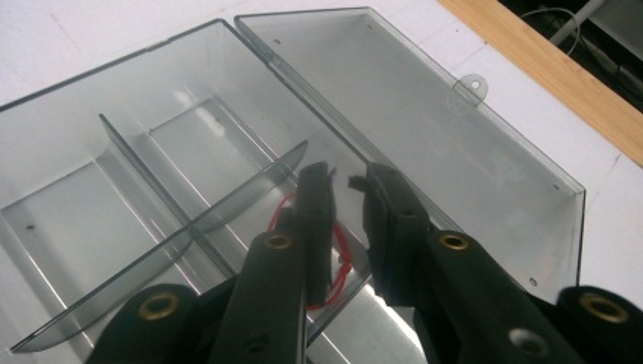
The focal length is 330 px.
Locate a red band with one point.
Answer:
[341, 254]

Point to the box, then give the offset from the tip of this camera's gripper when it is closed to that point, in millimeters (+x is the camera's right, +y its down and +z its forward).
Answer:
(190, 143), offset (-72, -25, 46)

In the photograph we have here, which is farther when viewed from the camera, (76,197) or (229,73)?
(229,73)

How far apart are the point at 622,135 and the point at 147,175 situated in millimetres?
344

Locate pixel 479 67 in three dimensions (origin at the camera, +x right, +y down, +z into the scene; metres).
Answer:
(0.113, -0.081, 0.233)

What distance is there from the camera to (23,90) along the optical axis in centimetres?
15.2

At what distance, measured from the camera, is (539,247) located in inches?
6.95

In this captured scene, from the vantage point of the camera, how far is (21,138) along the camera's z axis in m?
0.115

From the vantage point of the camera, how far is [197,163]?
155mm

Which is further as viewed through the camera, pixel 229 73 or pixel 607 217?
pixel 607 217

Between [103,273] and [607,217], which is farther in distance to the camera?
[607,217]

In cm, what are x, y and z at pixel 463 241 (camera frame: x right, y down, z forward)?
(3.0, 1.3, 7.0)

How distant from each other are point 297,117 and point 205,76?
0.179 ft

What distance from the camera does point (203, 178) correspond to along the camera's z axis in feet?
0.498

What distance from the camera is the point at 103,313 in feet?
0.393

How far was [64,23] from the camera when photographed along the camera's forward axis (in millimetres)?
174

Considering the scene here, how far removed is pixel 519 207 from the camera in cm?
18.4

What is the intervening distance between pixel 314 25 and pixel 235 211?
0.140 meters

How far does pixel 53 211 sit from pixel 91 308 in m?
0.046
